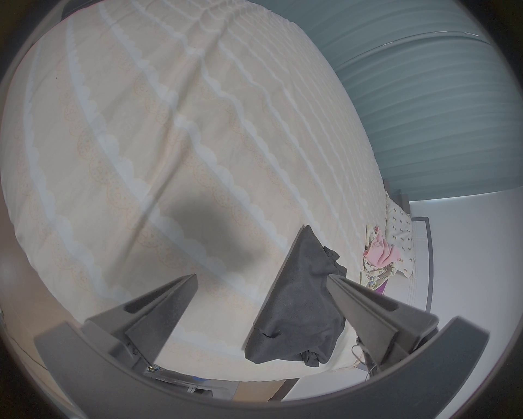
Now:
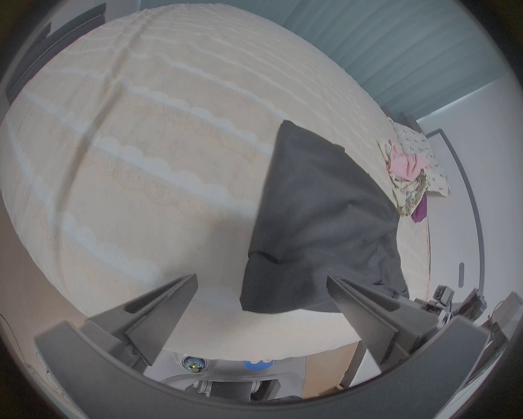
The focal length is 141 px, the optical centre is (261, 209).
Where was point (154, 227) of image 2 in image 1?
[208, 312]
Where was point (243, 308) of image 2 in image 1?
[245, 358]
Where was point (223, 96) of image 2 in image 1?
[276, 192]
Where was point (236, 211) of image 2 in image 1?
[258, 301]
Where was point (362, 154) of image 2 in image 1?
[349, 244]
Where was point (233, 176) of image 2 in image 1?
[264, 277]
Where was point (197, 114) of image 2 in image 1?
[254, 214]
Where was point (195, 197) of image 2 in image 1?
[238, 292]
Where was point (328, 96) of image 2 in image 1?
[347, 185]
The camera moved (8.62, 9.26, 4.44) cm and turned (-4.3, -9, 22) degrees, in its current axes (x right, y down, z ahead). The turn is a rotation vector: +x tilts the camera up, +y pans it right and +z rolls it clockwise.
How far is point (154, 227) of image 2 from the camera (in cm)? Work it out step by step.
Match in image 1: (208, 312)
Lens distortion: too large to triangulate
Depth ≈ 8.9 cm
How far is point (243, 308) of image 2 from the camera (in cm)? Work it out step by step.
Match in image 1: (245, 358)
Lens distortion: too large to triangulate
Depth ≈ 9.7 cm
